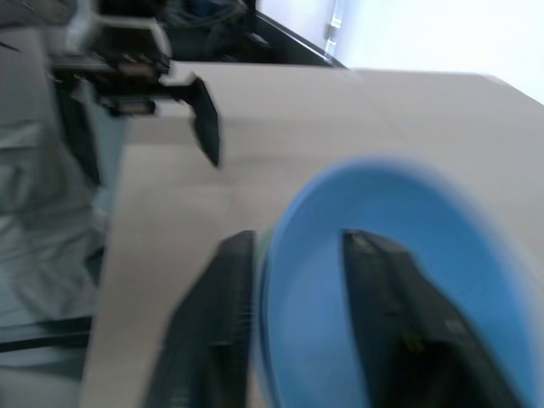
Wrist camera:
Is the spot at pixel (350, 322) more in the foreground than the spot at pixel (116, 209)? (yes/no)

Yes.

The spot at pixel (178, 93) — depth? Give it in centimetres. Just the number.

27.1

What distance is the spot at pixel (426, 284) from the camera at? Give it in centimetres. Just the number.

6.8

Give me the range from the camera to the spot at pixel (126, 155). Give it in centimetres. Just the number.

38.0

